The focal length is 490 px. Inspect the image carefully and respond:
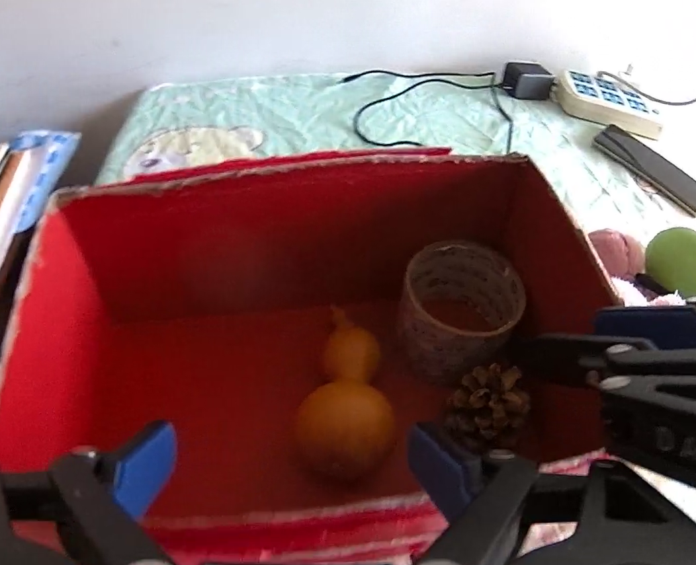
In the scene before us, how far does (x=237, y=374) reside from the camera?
1.056 feet

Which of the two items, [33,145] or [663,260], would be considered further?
[33,145]

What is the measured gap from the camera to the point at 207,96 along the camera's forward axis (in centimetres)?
57.8

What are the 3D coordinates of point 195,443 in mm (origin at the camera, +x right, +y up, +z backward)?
(-94, -100, -287)

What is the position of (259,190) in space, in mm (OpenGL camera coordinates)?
(-50, 52, -274)

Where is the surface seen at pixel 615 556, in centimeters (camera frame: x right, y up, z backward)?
(4.1, -4.0, -5.8)

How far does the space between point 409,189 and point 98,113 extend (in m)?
0.537

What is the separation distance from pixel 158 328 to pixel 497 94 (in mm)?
513

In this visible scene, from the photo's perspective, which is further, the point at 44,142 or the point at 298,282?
the point at 44,142

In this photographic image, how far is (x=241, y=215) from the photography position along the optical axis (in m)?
0.286

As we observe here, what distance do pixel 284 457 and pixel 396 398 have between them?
3.18 inches

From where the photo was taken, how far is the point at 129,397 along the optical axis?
0.303 metres

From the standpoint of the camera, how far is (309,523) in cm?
14.6

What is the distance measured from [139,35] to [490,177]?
0.504m

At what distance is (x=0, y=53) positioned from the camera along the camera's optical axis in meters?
0.507

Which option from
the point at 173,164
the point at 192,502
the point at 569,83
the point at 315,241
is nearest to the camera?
the point at 192,502

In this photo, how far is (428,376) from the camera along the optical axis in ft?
1.029

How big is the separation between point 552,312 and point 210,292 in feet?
0.730

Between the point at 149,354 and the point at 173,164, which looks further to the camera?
the point at 173,164

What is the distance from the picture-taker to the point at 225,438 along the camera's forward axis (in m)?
0.291

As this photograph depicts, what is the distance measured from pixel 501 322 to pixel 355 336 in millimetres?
112

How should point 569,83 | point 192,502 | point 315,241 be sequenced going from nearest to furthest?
point 192,502 < point 315,241 < point 569,83

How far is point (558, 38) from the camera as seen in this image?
0.602 m
